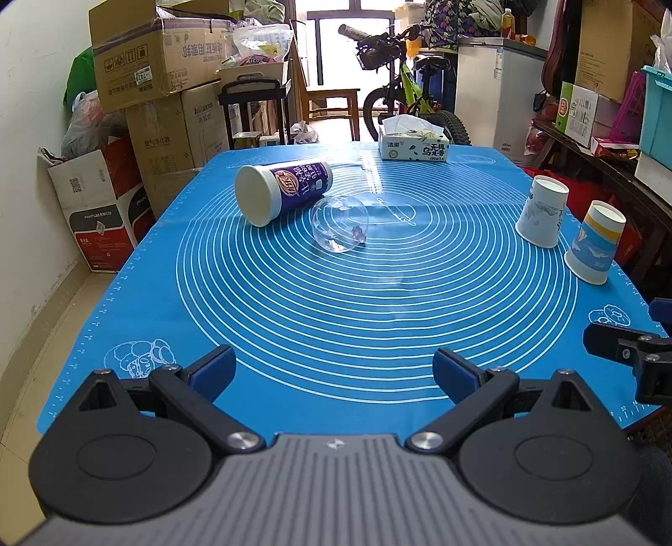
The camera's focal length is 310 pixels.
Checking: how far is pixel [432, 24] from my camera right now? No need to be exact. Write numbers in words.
Five feet
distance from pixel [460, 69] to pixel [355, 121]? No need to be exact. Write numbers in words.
Three feet
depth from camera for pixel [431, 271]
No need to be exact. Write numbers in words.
One foot
